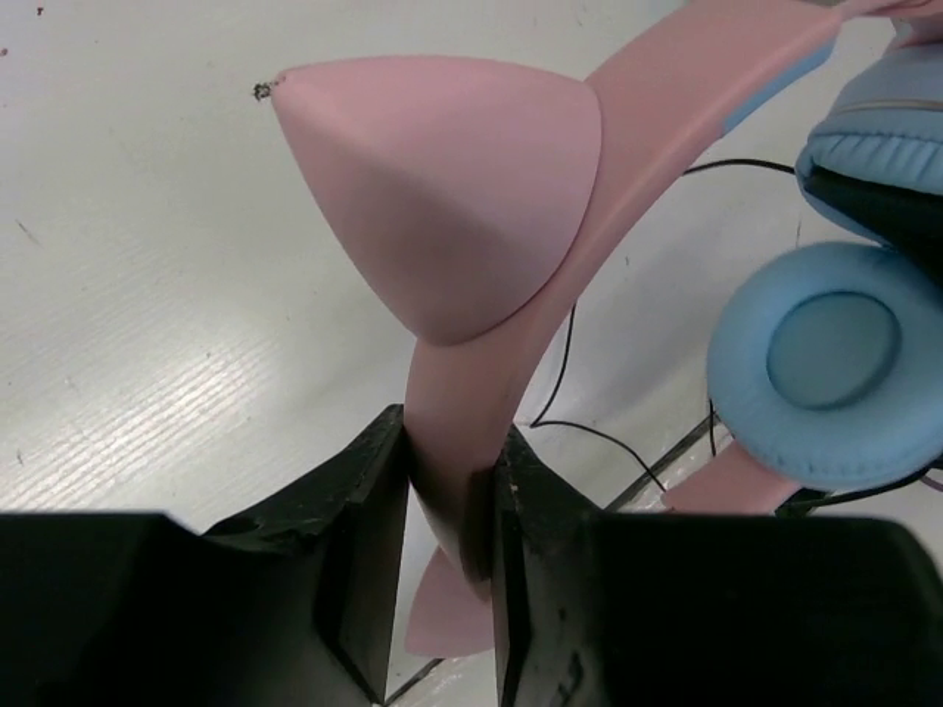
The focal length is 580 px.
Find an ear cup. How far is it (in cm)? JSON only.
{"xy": [827, 371], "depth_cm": 18.5}
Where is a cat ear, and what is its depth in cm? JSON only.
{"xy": [450, 168], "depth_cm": 9.3}
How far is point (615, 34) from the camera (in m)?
0.463
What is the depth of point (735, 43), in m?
0.098
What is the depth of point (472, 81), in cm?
9.6
